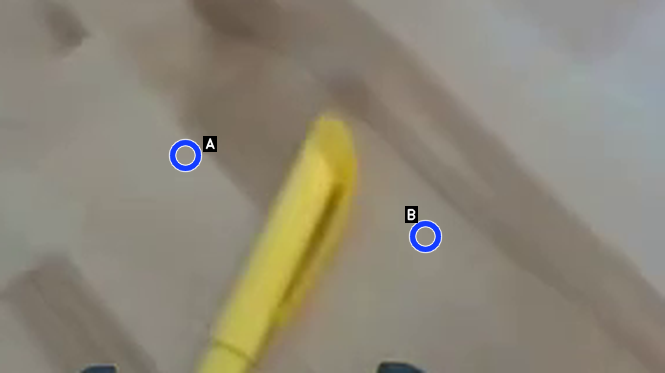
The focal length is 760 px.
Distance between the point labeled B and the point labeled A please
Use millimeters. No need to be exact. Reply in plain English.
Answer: About 63 millimetres, straight-line.
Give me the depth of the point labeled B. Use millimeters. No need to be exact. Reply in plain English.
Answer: I'd estimate 192 millimetres.
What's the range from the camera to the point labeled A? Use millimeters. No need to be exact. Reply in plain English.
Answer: Roughly 195 millimetres from the viewpoint.
